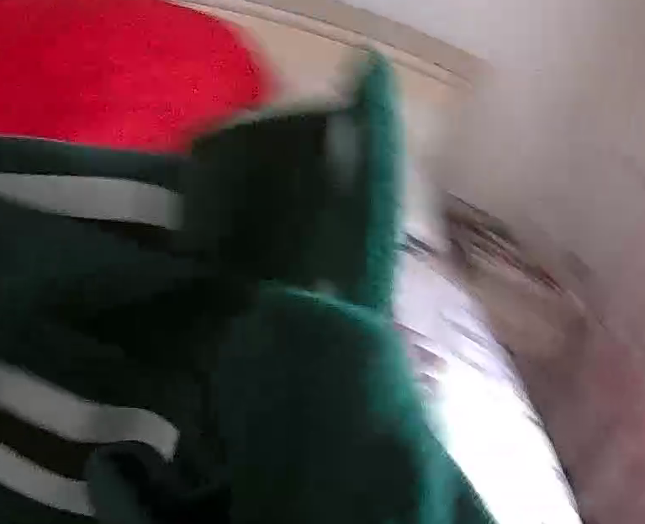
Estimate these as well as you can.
Report the depth value at the spot at 277,49. -> 1.44 m or so.
What is the depth value of the spot at 476,220? -> It's about 1.70 m away.
distance the spot at 264,36 and the spot at 277,49 -> Close to 0.06 m.
Is the spot at 264,36 nearer than 2 m to the camera or not? Yes or no? -> Yes
